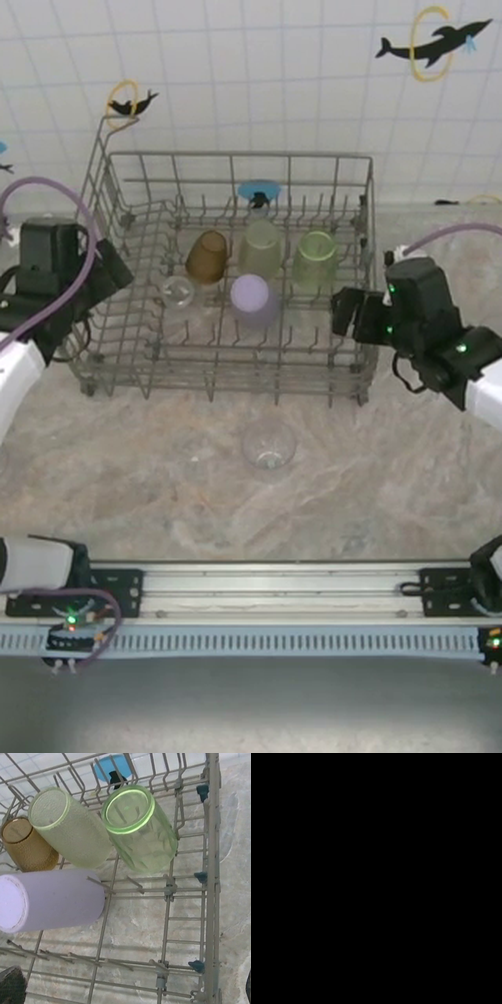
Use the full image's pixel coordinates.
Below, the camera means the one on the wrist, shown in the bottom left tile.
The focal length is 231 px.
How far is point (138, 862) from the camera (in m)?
0.296
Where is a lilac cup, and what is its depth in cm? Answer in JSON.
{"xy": [47, 900], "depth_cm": 24.4}
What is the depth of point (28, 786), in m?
0.538
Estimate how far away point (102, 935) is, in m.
0.312
